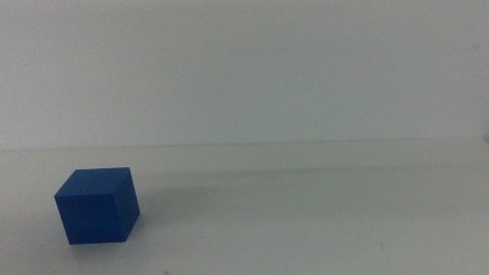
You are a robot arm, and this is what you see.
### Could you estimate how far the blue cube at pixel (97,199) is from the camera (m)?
0.435

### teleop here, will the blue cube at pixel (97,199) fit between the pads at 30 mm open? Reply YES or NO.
NO

